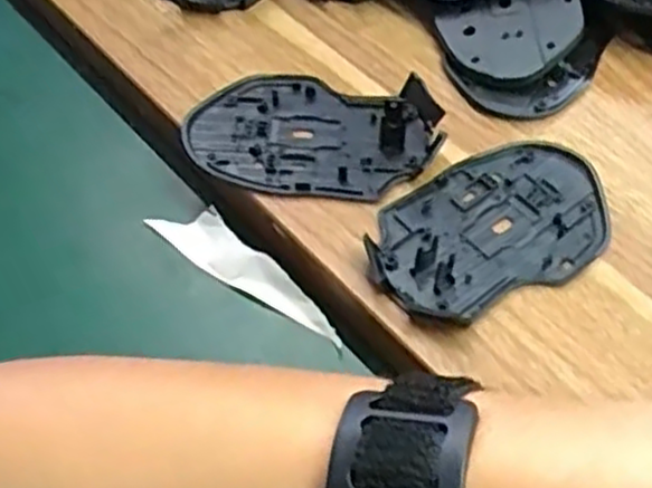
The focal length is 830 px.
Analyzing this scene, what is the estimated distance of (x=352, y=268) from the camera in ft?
1.145

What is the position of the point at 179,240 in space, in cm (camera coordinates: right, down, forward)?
(-6.7, -0.2, 38.9)

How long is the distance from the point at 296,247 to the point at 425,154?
7.5cm

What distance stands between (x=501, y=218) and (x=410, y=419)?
6.64 inches

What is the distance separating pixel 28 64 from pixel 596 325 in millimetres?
313

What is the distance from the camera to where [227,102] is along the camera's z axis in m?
0.398

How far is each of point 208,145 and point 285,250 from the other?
0.065 metres

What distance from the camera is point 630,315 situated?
12.99 inches

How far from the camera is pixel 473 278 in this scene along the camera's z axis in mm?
344

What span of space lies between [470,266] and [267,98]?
0.130 metres

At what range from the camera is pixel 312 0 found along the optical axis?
44.6cm

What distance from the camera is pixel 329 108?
400 millimetres

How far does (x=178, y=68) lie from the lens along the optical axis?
0.421 metres

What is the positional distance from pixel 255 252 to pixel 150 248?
5.3cm

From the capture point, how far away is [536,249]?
0.351m

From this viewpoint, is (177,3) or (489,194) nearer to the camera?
(489,194)

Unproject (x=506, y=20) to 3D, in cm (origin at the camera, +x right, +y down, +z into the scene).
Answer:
(9.4, -11.7, 42.7)

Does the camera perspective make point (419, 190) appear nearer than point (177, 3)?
Yes

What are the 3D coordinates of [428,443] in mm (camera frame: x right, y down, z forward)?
(26, 49, 206)

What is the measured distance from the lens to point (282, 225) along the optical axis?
364mm

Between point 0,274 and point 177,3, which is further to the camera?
point 177,3
